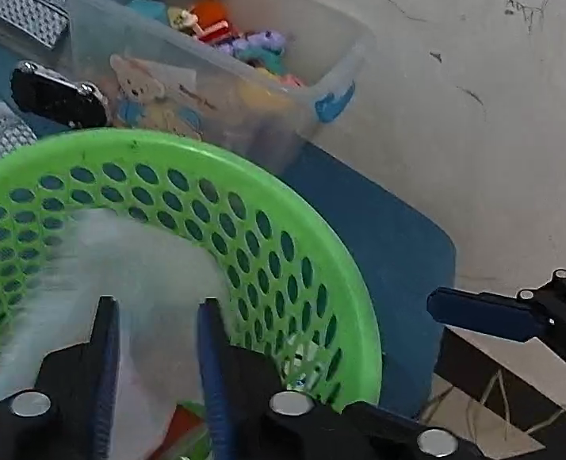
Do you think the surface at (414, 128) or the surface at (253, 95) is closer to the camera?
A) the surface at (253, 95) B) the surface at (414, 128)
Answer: A
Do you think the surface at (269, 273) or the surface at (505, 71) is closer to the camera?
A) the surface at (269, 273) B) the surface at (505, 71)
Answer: A
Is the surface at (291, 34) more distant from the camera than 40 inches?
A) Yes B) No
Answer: B
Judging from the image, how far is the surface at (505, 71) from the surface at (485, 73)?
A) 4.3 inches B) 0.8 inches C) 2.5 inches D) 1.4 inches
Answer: D
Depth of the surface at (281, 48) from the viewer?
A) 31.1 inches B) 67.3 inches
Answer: A
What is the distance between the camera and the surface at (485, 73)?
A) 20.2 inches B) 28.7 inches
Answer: B
